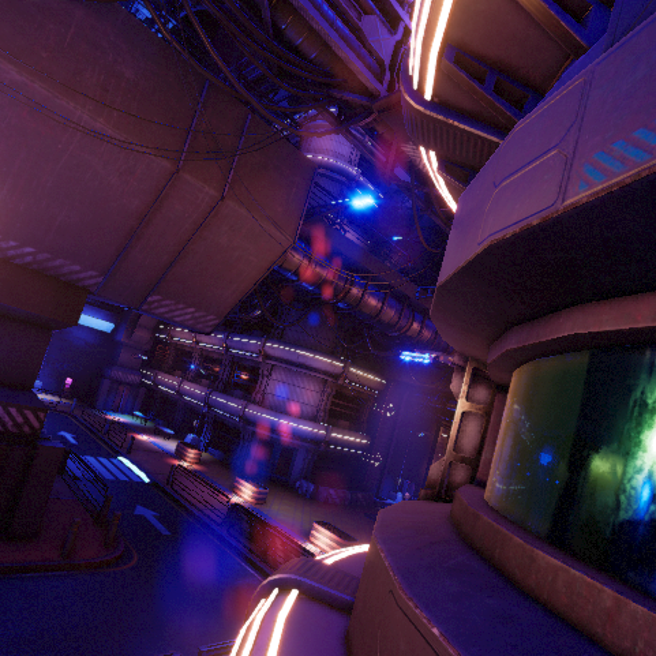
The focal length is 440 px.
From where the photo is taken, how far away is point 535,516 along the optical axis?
2388 millimetres

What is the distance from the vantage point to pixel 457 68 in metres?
3.16

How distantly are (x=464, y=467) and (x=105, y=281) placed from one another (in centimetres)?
1195

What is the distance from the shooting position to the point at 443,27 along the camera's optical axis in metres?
3.10

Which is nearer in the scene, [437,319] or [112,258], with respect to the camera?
[437,319]

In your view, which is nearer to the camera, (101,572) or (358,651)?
(358,651)

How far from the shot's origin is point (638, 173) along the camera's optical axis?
1490 millimetres

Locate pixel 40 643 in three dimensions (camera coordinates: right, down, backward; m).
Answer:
(-5.89, 6.45, -8.20)

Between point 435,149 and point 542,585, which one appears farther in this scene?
point 435,149

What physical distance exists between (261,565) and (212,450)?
18409 millimetres

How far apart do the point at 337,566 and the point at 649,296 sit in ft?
10.6

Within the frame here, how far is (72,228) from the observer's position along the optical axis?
37.8 ft

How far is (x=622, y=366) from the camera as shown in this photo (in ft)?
7.06

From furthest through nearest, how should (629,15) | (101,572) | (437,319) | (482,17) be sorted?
(101,572) > (437,319) > (482,17) > (629,15)

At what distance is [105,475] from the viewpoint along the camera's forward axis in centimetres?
2023

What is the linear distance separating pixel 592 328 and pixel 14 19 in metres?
11.8

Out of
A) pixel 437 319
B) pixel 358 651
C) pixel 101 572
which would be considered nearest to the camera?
pixel 358 651

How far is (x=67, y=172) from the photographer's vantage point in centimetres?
1050

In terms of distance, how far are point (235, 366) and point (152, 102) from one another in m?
24.6

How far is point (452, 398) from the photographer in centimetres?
3311

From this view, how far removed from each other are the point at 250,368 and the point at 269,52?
79.2 ft

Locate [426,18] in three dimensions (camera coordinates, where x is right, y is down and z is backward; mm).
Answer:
(656, -2110, -3166)

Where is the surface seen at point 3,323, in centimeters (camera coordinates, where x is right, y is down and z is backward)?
(-927, -9, -1185)
